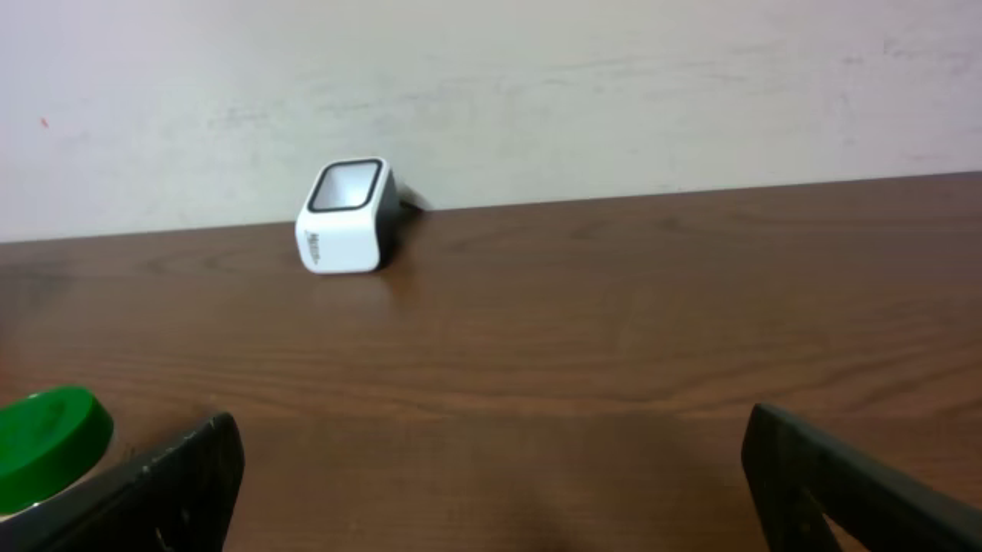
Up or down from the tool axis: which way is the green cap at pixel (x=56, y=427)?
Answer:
down
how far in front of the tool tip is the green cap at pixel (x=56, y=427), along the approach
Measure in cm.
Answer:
12.5
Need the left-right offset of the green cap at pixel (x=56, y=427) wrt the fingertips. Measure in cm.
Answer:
left 22.3
